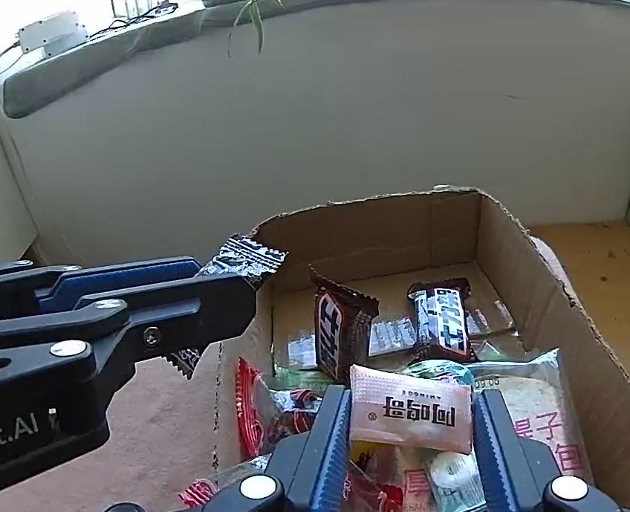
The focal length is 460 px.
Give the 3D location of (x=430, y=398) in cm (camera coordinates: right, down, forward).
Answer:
(3.1, 3.9, 11.8)

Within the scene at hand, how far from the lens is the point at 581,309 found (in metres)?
0.193

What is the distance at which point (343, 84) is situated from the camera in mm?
651

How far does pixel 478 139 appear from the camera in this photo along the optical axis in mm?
689

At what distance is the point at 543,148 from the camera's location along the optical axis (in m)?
0.686

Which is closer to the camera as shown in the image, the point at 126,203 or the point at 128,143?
the point at 128,143

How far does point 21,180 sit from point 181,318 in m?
0.875

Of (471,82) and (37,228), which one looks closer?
(471,82)

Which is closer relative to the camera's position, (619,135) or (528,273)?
(528,273)

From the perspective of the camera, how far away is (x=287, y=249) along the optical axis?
31.9 centimetres

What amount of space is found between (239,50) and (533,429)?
2.072ft

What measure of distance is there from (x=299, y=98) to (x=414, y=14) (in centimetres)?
21.0

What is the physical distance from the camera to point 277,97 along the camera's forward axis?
66.8cm

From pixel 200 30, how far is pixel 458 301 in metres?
0.565

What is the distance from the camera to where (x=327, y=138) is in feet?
2.308

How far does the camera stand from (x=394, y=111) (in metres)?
0.672

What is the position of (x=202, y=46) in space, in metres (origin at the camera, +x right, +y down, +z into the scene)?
(-0.180, -0.310, 0.624)

